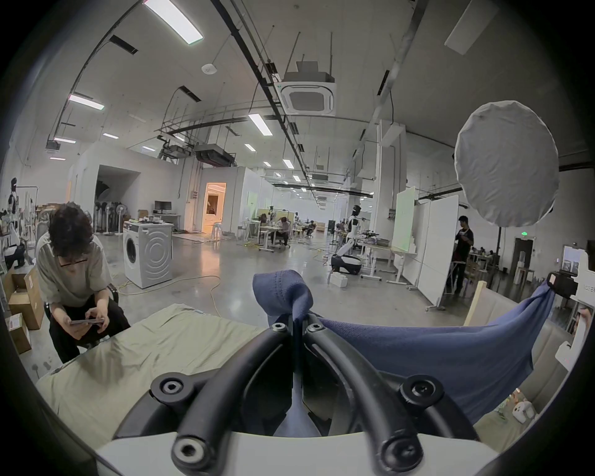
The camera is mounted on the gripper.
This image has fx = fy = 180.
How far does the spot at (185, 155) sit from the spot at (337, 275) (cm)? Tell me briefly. About 757 cm.
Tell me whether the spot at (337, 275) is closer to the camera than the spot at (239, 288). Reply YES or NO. NO
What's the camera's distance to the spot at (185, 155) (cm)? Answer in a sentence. The spot at (185, 155) sits about 605 cm away.
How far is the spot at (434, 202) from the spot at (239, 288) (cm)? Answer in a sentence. It's about 372 cm.
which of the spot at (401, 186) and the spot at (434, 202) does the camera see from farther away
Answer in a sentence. It's the spot at (401, 186).
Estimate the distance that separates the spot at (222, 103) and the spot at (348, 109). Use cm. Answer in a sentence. That's roughly 467 cm.
